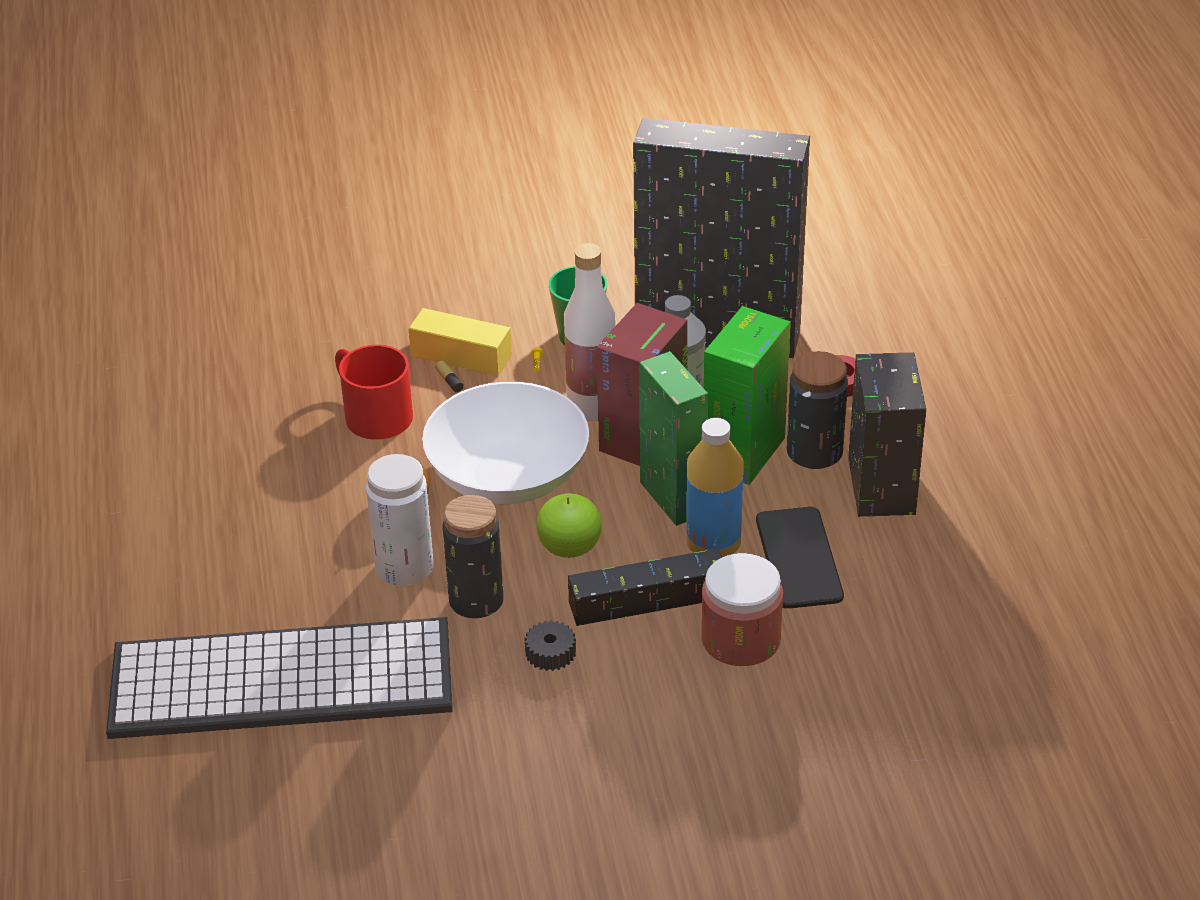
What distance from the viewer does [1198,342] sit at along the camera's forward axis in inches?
111.63

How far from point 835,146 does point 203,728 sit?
4.248 feet

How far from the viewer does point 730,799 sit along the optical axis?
7.557 feet

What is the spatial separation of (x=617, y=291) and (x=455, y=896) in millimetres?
970

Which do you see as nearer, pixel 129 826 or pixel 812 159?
pixel 129 826

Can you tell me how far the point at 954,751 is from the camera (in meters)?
2.345

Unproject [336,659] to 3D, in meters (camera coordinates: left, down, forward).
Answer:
(0.280, 0.223, 2.435)

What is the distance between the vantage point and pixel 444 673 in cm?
242.1

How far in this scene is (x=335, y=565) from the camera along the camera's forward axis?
8.421ft

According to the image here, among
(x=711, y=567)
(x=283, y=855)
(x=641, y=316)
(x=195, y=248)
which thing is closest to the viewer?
(x=283, y=855)

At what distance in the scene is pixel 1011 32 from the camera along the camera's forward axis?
11.115 feet

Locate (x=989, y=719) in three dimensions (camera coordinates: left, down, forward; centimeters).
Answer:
(-40.4, 28.0, 237.7)

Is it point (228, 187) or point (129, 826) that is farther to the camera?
point (228, 187)

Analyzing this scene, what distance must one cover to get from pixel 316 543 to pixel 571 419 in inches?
13.07

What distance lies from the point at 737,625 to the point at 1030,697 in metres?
0.316

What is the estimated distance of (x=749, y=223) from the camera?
2.706m

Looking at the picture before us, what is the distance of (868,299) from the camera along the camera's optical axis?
291.2 cm
